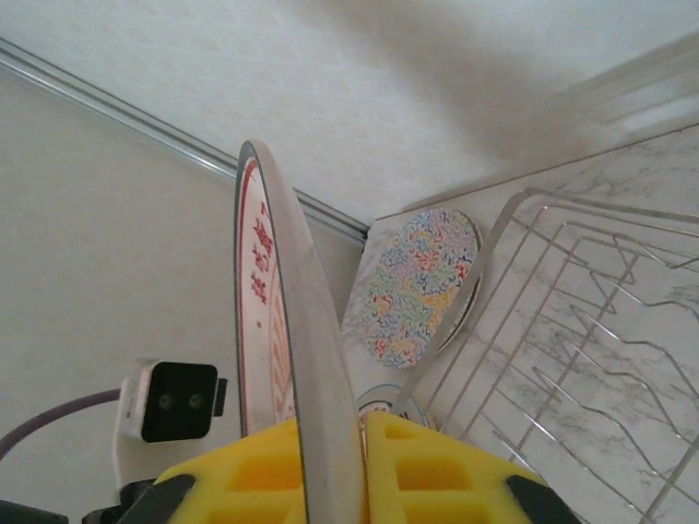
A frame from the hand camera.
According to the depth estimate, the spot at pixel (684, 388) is 13.0 in from the camera.
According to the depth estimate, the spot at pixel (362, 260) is 33.6 in from the camera.
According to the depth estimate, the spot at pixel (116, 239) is 28.1 in from the camera.
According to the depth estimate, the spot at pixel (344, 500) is 2.2 in from the camera.
